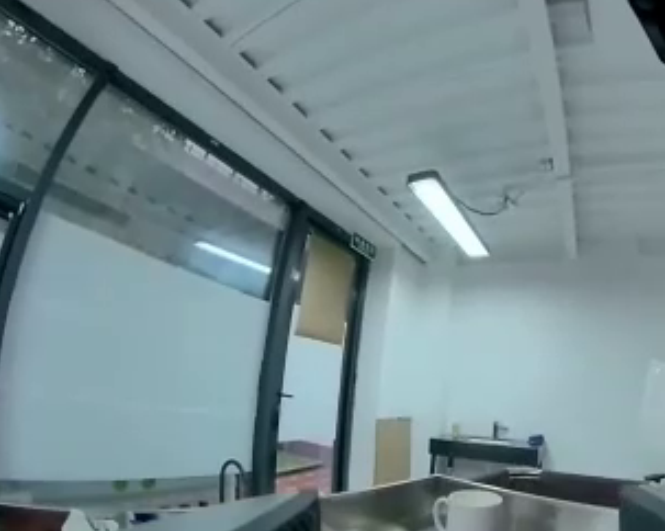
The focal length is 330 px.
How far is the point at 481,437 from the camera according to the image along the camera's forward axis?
8.456ft

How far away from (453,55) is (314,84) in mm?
831

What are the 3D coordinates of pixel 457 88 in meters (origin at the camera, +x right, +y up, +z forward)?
(0.633, 1.041, 1.754)

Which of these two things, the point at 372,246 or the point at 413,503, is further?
the point at 372,246

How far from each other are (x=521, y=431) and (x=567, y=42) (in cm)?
300.2

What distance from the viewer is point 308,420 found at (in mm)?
2600

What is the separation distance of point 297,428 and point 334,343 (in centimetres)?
78.7

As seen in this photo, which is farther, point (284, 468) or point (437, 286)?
point (437, 286)

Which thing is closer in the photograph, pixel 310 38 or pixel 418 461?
pixel 310 38

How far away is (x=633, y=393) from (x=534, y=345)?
3.424ft

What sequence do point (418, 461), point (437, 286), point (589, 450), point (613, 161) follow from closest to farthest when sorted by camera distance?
point (613, 161) → point (589, 450) → point (418, 461) → point (437, 286)

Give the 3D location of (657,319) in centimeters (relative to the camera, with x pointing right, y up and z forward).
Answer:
(278.5, -36.6, 193.4)

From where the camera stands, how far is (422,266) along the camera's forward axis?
3.48 m

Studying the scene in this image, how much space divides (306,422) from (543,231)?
274.1 cm

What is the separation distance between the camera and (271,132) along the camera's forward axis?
220.7 centimetres

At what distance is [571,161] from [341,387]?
2635 mm

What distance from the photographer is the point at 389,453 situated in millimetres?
2669

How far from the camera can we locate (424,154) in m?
2.36

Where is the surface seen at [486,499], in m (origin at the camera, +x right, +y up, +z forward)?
(0.197, -0.337, 0.363)

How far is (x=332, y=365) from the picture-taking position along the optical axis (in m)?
2.87

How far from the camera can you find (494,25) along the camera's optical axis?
4.375 feet

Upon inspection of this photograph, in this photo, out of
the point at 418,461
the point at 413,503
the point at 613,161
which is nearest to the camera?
the point at 413,503

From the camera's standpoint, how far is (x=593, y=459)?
1881mm
